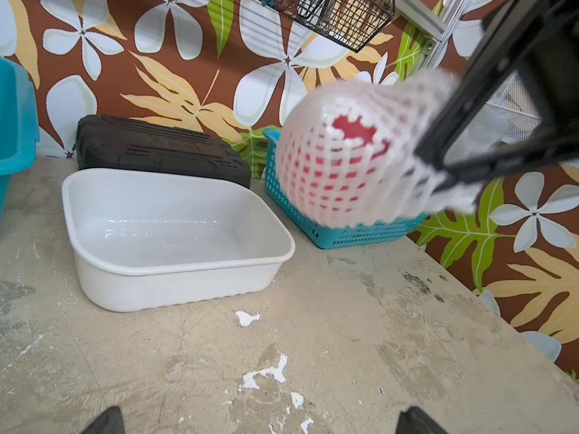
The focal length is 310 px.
Q1. Turning the picture 90 degrees clockwise into portrait, which half would hold the white rectangular plastic tub @ column 172, row 239, the bottom or top?
A1. top

Q2. To grab the black case @ column 117, row 142, should the gripper move toward the right or left side of the image?
A2. left

Q3. If the camera wanted to lean toward the white rectangular plastic tub @ column 172, row 239, which way would it lean, right or left?
A3. left

